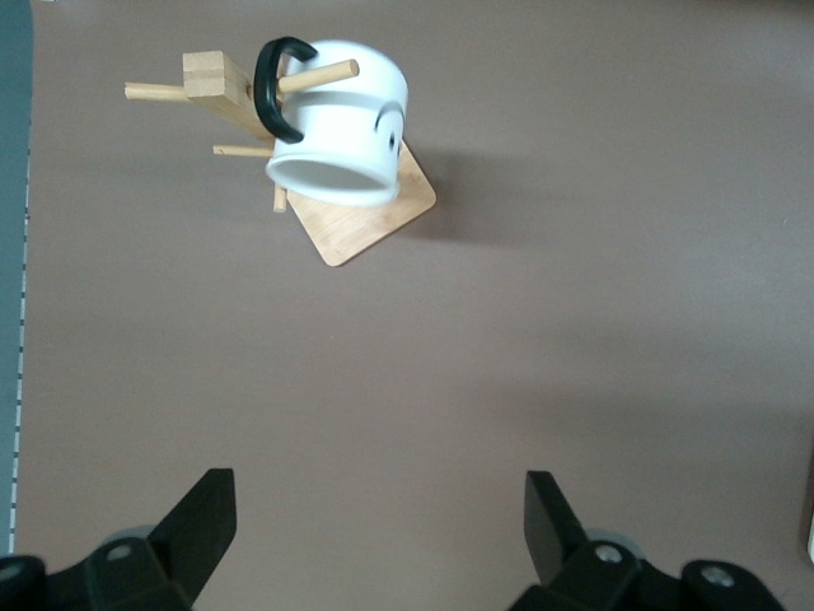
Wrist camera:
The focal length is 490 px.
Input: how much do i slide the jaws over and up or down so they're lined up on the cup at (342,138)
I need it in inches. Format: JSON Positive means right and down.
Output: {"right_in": -1, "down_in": -6}
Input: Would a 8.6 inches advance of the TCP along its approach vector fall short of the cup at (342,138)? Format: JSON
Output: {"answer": false}
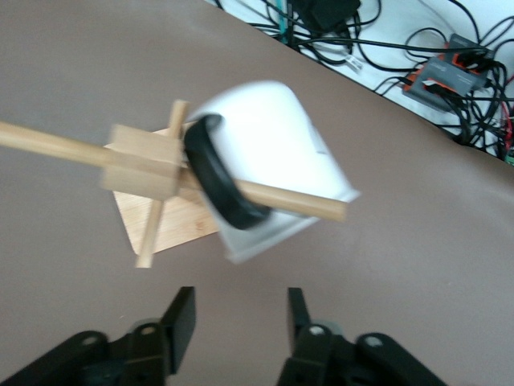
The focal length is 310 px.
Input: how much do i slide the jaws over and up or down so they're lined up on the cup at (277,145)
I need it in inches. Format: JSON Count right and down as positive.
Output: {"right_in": 1, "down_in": -4}
